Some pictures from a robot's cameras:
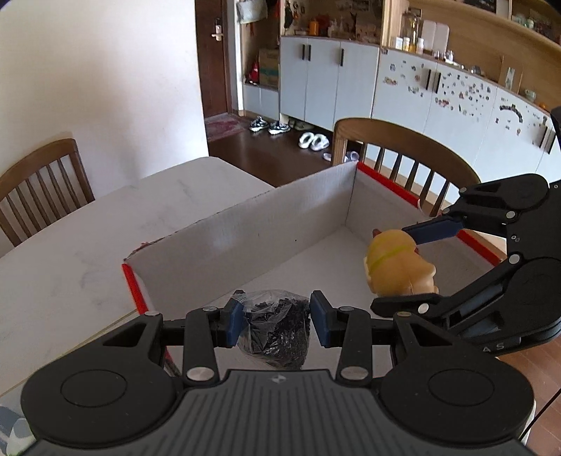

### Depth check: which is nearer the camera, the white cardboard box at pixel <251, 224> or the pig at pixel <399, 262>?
That's the pig.

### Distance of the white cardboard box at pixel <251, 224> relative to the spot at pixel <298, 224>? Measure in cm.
I get 6.6 centimetres.

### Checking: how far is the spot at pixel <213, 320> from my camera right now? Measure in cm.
Around 9.9 centimetres.

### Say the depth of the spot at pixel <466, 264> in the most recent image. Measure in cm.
20.9 centimetres from the camera.

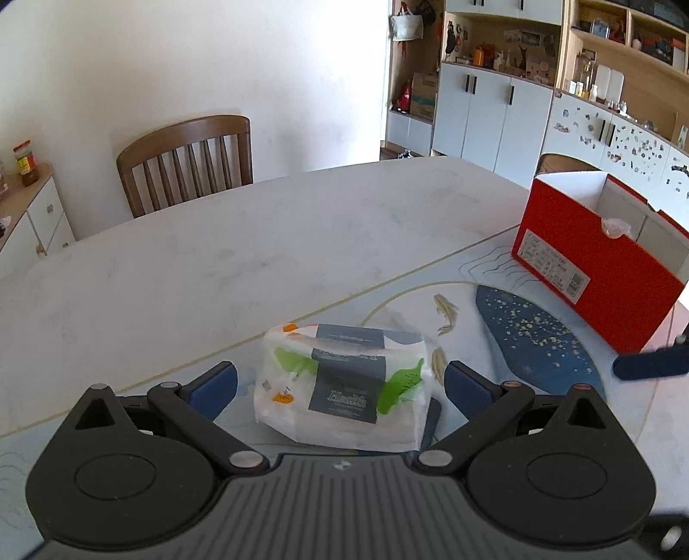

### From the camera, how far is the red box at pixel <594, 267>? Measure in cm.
About 25.7 centimetres.

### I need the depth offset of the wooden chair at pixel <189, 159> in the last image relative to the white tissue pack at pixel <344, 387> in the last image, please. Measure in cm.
About 70.7 centimetres.

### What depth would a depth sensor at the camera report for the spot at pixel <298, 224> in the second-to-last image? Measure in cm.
Estimated at 30.3 centimetres.

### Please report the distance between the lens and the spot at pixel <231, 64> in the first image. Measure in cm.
Around 246.6 centimetres.

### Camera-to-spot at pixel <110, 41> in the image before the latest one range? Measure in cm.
Roughly 63.6 centimetres from the viewpoint.

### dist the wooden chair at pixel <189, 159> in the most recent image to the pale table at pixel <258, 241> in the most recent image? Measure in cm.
That's roughly 75.4 centimetres.

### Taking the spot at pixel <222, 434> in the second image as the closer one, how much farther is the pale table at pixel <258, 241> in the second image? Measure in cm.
29.7 centimetres.

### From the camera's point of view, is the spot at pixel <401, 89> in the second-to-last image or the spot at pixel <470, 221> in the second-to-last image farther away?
I think the spot at pixel <401, 89> in the second-to-last image.

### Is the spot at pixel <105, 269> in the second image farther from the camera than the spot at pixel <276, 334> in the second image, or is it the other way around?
That would be the spot at pixel <105, 269> in the second image.

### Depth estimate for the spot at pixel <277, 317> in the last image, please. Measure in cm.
Maybe 27.9 centimetres.

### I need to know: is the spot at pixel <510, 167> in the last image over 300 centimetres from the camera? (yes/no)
No

